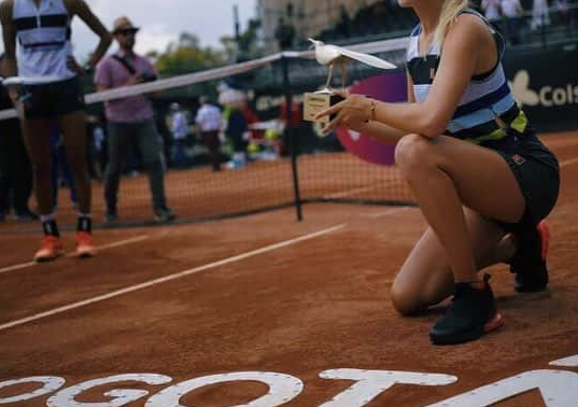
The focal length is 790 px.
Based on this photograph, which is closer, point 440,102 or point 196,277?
point 440,102

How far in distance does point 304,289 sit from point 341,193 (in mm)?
5946

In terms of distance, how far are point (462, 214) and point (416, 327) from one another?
0.57 metres

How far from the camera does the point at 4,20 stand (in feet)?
21.0

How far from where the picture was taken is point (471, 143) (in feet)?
11.4

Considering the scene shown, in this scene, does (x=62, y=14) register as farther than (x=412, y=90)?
Yes

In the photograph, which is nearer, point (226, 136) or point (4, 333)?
point (4, 333)

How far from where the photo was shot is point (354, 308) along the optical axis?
4059 millimetres

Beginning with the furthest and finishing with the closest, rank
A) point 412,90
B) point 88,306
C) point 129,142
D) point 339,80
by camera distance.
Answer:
1. point 339,80
2. point 129,142
3. point 88,306
4. point 412,90

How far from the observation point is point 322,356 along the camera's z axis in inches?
129

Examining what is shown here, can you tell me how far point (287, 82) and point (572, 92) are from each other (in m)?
10.3

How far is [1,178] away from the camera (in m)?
10.5

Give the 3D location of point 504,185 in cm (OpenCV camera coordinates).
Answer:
(95, -8, 346)

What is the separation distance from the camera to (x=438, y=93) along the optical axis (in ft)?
10.5

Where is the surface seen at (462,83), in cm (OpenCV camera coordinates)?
(71, -49, 322)

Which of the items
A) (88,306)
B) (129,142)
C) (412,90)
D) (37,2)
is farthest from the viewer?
(129,142)

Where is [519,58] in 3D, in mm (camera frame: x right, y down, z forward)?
(4947, -3108, 16812)

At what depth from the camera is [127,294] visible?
5.08 m

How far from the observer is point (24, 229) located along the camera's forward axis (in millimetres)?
9586

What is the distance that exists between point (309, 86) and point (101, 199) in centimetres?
701

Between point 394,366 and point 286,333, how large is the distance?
2.61 ft

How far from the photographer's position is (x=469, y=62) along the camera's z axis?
324 cm

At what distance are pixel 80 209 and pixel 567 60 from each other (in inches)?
498
